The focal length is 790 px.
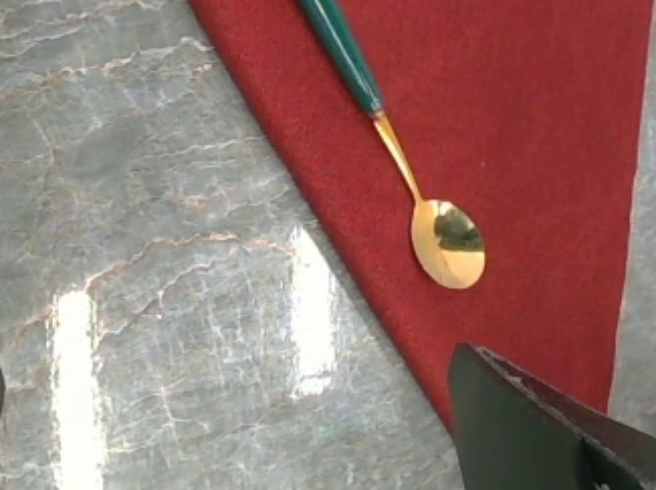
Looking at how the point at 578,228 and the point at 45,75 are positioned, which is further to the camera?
the point at 578,228

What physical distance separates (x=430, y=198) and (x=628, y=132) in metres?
0.17

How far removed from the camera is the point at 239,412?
0.35 m

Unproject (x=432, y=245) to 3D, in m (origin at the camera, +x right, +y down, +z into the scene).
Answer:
(0.051, 0.000, 0.402)

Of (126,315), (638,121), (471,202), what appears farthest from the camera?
(638,121)

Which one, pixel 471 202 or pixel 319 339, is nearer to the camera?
pixel 319 339

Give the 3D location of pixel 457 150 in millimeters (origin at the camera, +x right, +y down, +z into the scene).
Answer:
(65, -49, 420)

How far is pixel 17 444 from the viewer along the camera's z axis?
0.29 m

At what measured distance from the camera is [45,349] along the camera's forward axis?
297mm

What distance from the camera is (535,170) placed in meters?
0.46

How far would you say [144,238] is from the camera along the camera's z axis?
0.32m

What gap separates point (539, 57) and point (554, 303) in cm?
13.9

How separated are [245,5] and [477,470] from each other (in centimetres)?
25.4

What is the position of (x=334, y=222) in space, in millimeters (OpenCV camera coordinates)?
(2, -10, 370)

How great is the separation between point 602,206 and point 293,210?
22.0cm

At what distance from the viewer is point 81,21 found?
30.2cm

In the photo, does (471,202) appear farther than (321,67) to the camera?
Yes

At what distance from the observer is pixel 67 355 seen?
30.3cm

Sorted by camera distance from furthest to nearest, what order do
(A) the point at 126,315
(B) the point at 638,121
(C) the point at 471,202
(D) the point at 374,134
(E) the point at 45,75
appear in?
(B) the point at 638,121, (C) the point at 471,202, (D) the point at 374,134, (A) the point at 126,315, (E) the point at 45,75

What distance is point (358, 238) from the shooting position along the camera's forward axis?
378mm

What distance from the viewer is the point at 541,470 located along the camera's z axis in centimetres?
10.8

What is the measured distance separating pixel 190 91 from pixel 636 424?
14.58 inches
